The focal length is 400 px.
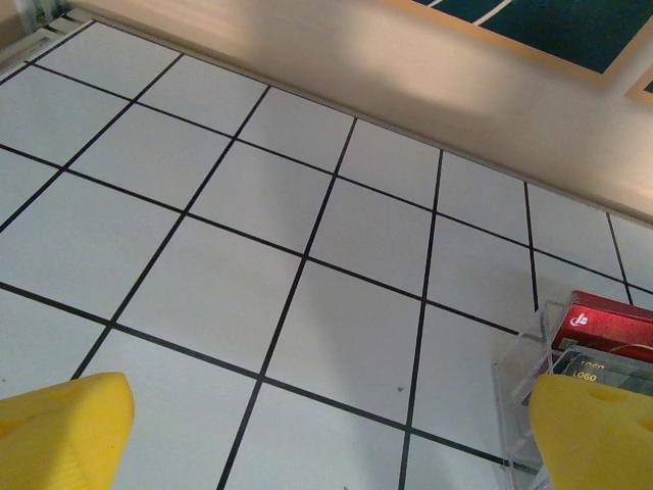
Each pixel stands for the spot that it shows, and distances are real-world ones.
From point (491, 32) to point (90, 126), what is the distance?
37.4 cm

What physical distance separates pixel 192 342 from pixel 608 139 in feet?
1.495

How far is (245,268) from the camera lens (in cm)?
29.7

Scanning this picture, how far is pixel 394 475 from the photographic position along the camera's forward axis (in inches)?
9.40

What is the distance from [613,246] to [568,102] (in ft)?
0.509

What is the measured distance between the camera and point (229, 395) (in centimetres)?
24.3

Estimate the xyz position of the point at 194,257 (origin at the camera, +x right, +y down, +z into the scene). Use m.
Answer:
(-0.094, 0.008, 0.292)

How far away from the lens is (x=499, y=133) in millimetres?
449

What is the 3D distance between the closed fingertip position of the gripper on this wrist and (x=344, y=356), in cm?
18.6

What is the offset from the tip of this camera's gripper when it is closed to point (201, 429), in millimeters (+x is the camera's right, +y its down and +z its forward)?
(-72, 70, 135)

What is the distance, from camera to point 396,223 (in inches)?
14.18

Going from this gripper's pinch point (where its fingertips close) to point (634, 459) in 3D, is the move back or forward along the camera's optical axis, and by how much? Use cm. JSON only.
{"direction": "back", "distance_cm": 2.9}

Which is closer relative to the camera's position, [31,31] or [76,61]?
[76,61]

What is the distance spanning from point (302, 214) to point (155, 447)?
19.7 cm

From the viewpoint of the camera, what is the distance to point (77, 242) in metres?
0.277

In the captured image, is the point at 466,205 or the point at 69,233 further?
the point at 466,205

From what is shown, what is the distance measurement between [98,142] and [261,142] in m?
0.138

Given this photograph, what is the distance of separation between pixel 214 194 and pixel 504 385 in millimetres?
263

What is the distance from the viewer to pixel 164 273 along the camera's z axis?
0.918ft

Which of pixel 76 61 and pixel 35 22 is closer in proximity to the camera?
pixel 76 61

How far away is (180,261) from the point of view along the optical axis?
0.942 ft

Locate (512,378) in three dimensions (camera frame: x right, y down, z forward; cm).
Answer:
(13.2, 9.2, 28.1)

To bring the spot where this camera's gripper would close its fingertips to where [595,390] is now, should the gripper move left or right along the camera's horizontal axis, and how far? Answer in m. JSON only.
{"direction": "right", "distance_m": 0.053}

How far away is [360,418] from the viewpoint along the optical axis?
0.832ft

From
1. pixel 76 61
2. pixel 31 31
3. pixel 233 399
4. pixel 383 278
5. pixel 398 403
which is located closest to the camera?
pixel 233 399

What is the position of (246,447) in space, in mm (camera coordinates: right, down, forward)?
(-45, 114, 229)

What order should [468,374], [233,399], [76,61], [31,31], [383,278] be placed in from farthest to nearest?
[31,31], [76,61], [383,278], [468,374], [233,399]
